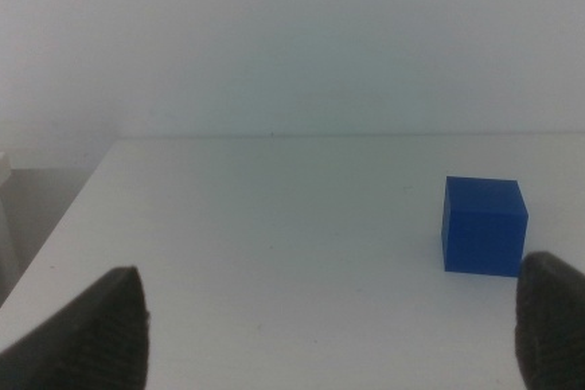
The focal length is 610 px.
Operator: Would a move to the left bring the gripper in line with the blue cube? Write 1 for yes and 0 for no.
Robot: 0
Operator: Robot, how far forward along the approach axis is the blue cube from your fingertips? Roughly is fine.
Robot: 264mm
